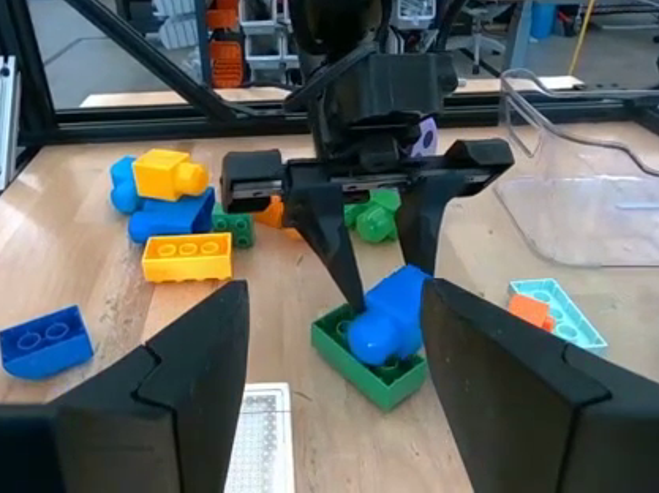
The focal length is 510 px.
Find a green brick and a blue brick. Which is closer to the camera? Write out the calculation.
Green brick: pixel (241, 231), depth ≈ 40.8 cm
Blue brick: pixel (48, 343), depth ≈ 30.6 cm
Depths: 30.6 < 40.8
Answer: blue brick
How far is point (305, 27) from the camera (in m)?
0.32
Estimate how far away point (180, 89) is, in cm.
58.2
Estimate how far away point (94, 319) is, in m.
0.35
